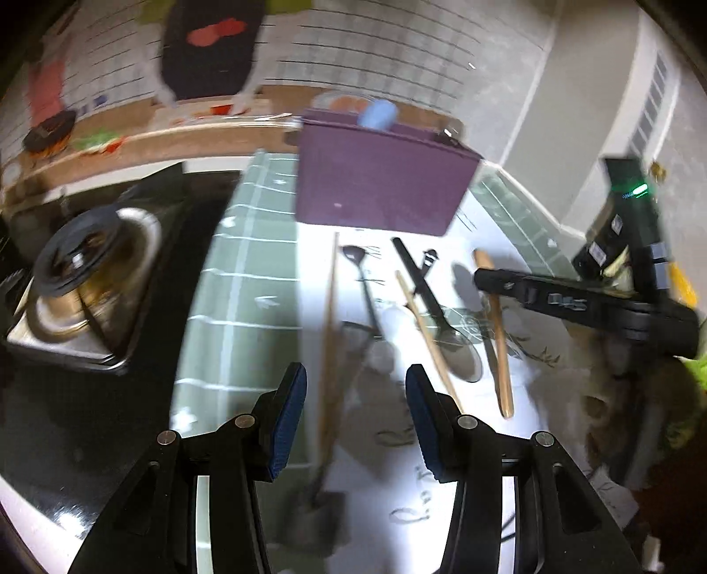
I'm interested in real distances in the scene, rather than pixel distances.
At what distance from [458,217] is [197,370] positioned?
1.187ft

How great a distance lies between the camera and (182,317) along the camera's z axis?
168mm

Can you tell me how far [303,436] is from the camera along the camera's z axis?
142 mm

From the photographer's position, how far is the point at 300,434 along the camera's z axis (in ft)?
0.466

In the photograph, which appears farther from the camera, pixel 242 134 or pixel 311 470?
pixel 242 134

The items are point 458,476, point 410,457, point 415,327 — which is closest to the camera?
point 458,476

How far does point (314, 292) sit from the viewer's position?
21.4cm

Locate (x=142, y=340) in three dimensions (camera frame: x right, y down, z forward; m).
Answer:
(-0.150, 0.029, 0.147)

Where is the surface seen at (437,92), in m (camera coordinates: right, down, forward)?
(0.134, -0.334, 0.332)

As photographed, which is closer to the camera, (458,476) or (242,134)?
(458,476)

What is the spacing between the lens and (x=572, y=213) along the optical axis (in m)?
0.312

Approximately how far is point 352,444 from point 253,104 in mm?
440

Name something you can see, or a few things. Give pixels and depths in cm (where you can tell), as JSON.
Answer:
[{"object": "black ring", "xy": [62, 282]}, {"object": "shorter wooden stick", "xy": [432, 343], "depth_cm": 20.4}, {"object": "long wooden chopstick", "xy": [330, 318], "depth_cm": 20.1}]

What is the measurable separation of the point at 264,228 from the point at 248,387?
0.158 m

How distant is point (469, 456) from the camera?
61 mm

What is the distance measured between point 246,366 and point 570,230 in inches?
19.04

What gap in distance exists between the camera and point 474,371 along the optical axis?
194 millimetres

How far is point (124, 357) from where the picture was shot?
13.1 cm
